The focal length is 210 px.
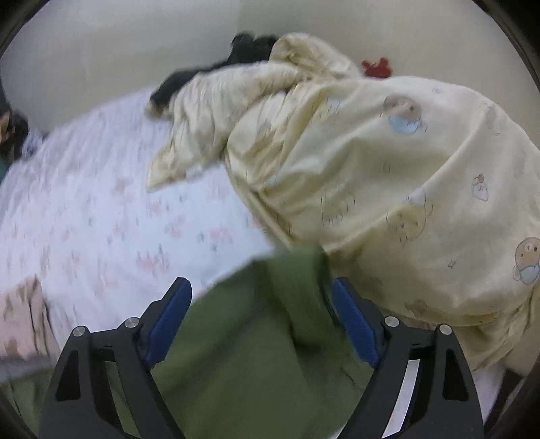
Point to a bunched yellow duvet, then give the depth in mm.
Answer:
(388, 186), 178 mm

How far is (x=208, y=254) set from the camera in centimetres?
28.8

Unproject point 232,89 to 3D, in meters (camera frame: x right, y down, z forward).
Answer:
(-0.064, -0.296, 0.384)

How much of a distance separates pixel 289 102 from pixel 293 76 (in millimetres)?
180

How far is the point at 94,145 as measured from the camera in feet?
1.588

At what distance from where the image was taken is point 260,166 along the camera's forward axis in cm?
32.7

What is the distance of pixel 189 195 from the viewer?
14.08 inches

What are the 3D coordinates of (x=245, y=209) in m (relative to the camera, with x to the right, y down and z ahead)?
(-0.027, -0.025, 0.341)

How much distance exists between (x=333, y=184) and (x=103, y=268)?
1.126 feet

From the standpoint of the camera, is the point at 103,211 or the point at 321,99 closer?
the point at 321,99

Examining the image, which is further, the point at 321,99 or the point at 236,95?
the point at 236,95

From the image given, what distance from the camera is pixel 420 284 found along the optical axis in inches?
6.61

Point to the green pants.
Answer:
(257, 321)

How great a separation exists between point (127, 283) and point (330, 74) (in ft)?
2.017

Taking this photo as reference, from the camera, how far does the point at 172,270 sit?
0.871 feet

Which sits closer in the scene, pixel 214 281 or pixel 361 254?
pixel 361 254

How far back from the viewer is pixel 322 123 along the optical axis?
0.218 metres

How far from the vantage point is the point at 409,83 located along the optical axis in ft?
0.551

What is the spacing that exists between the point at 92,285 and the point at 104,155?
1.367ft
